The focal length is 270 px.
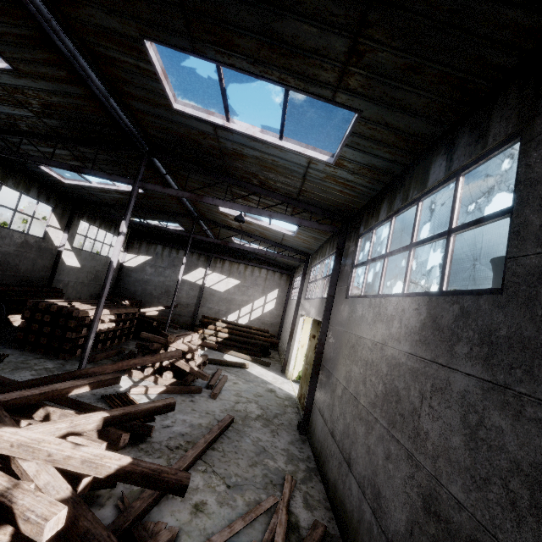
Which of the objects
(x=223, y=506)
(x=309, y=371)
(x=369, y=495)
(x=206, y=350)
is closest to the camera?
(x=369, y=495)

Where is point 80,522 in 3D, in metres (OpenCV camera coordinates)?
(-2.47, 3.28, 3.53)

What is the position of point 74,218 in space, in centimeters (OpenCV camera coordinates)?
(-1325, -352, 1831)

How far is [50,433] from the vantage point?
15.5 ft

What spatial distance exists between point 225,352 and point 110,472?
49.7 ft

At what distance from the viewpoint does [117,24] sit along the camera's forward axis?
200 inches

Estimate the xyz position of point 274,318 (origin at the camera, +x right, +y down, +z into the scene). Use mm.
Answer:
(357, 4406, 25406)

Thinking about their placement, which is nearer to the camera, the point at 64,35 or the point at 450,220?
the point at 450,220

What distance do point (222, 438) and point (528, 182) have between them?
8.79 m

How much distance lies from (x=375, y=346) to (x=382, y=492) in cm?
242

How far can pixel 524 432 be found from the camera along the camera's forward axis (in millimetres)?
2447

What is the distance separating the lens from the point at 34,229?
1821 inches

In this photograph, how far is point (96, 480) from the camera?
458 centimetres

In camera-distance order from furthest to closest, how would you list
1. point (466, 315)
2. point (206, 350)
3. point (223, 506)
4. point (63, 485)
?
point (206, 350) → point (223, 506) → point (63, 485) → point (466, 315)

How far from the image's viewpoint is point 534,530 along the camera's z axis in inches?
86.7

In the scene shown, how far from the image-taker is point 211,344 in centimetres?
1324

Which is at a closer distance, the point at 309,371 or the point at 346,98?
the point at 346,98

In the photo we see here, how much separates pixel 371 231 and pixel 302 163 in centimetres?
277

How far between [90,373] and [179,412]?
3.47m

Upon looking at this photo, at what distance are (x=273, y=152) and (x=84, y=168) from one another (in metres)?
7.38

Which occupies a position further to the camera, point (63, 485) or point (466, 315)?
point (63, 485)

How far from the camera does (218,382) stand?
41.7 feet

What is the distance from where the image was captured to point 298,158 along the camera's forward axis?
24.5 ft
